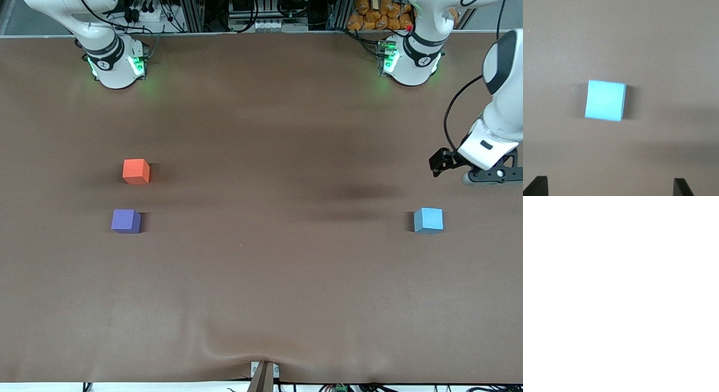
offset from gripper axis to the blue block near column 605, row 100: left 2 centimeters, up 6 centimeters
TCP to the blue block near column 605, row 100 along tool axis: 19 centimeters
